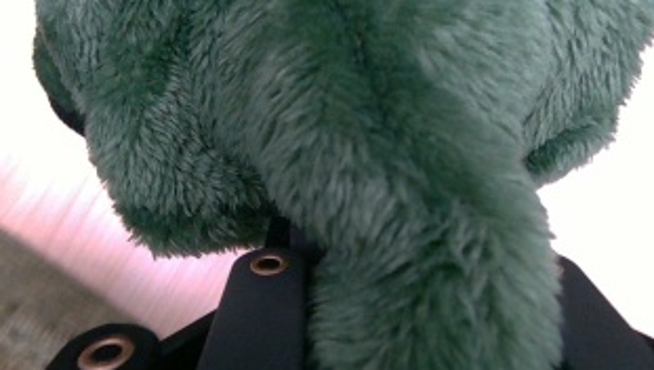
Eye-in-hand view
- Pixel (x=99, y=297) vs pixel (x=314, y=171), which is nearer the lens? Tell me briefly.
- The closer one is pixel (x=314, y=171).
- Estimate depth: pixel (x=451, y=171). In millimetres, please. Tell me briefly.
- It's 67 millimeters away.
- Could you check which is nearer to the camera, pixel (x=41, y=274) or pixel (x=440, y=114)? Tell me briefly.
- It's pixel (x=440, y=114).
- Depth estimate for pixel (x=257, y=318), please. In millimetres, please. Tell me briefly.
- Maybe 68 millimeters.
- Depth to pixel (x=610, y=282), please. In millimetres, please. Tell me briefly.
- Close to 263 millimeters.
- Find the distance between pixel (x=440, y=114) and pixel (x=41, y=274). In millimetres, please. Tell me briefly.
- Looks like 252 millimeters.
